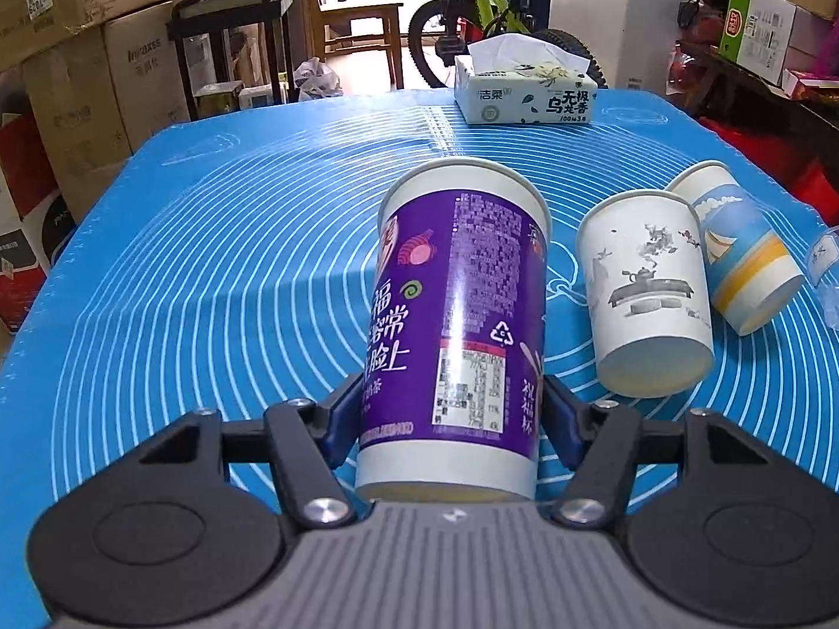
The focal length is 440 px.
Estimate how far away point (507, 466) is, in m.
0.108
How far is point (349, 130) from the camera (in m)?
0.389
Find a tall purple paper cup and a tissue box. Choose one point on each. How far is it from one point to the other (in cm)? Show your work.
Tall purple paper cup: pixel (454, 365), depth ≈ 11.7 cm
Tissue box: pixel (538, 93), depth ≈ 38.3 cm
Offset across the image ≈ 21.3 cm
Depth offset = 38.3 - 11.7 = 26.6 cm
Straight-line distance = √(offset across the image² + depth offset²) = √(21.3² + 26.6²) = 34.1 cm
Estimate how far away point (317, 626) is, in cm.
3.6
